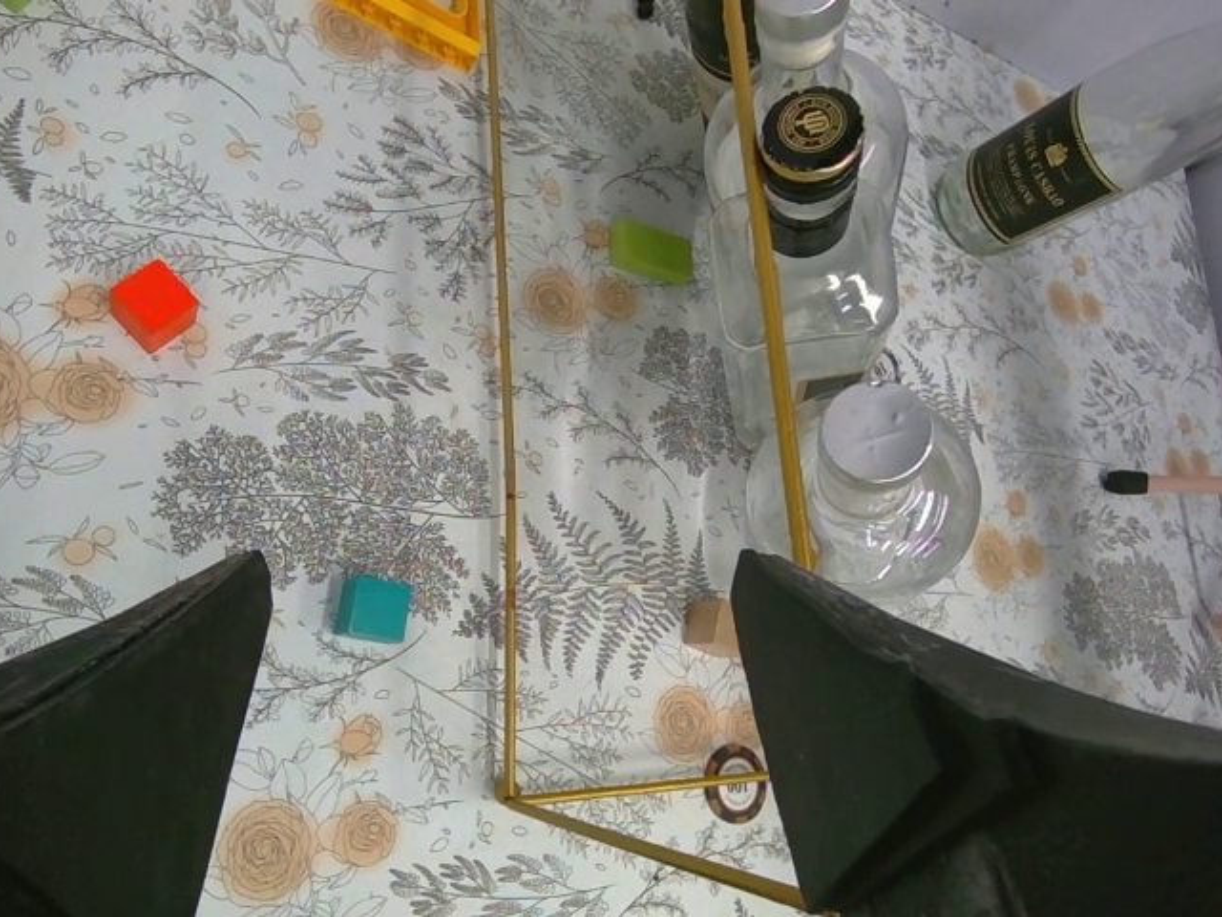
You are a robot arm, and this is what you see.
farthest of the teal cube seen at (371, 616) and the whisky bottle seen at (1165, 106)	the whisky bottle
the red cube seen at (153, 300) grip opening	3.0 centimetres
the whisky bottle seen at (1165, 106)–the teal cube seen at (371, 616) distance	58.4 centimetres
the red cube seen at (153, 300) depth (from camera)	33.8 centimetres
